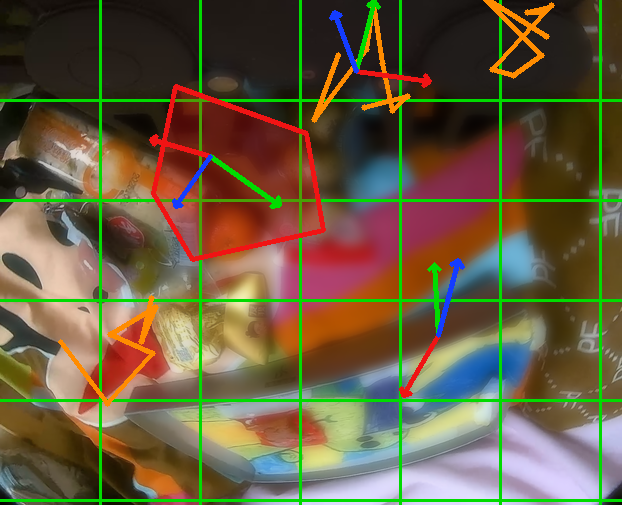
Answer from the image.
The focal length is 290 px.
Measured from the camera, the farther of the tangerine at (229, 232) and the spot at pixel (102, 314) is the spot at pixel (102, 314).
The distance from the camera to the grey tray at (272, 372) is 18.9 centimetres.
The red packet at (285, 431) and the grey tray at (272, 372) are 9.1 centimetres apart.
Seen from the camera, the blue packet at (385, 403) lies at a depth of 21.4 centimetres.
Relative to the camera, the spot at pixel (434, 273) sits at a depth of 17.7 centimetres.
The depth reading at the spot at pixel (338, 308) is 18.2 centimetres.
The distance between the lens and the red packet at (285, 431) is 22.5 centimetres.
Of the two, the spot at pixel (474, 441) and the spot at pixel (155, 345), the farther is the spot at pixel (474, 441).
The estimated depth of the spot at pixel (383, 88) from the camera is 6.0 centimetres.
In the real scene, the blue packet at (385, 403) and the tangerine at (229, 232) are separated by 19.1 centimetres, point to point.
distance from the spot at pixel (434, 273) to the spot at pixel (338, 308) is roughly 6.7 centimetres
